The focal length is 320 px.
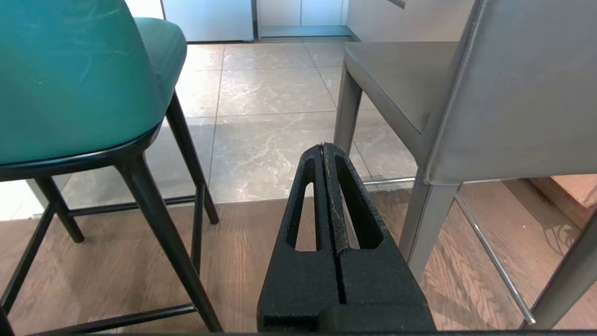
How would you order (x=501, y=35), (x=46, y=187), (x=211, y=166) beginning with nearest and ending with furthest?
(x=501, y=35), (x=46, y=187), (x=211, y=166)

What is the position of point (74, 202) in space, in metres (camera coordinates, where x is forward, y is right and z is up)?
(1.053, -0.740, -0.114)

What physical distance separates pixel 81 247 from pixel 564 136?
1.114m

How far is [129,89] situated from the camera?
36.5cm

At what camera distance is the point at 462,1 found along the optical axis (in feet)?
3.730

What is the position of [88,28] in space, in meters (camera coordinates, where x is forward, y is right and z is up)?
(0.297, -0.197, 0.131)

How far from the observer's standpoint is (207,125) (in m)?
1.464

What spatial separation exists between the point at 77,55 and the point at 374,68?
0.425 metres

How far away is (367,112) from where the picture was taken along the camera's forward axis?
1597mm

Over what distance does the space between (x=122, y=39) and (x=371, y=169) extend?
3.378 ft

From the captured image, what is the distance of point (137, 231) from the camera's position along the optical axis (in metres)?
0.965

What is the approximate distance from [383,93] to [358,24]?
6.547 feet

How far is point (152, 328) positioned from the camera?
0.761 metres

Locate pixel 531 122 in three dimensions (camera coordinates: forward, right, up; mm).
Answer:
(336, 248, 48)

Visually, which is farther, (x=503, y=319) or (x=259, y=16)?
(x=259, y=16)

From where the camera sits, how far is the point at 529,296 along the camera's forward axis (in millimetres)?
839

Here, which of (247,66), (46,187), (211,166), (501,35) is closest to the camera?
(501,35)

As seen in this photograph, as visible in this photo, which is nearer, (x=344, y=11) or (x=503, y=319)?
(x=503, y=319)

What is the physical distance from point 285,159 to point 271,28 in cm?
154.8

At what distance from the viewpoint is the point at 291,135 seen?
141.7cm

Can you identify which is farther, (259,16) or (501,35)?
(259,16)

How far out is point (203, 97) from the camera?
1676 millimetres

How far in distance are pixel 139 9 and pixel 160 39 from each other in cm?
208.0
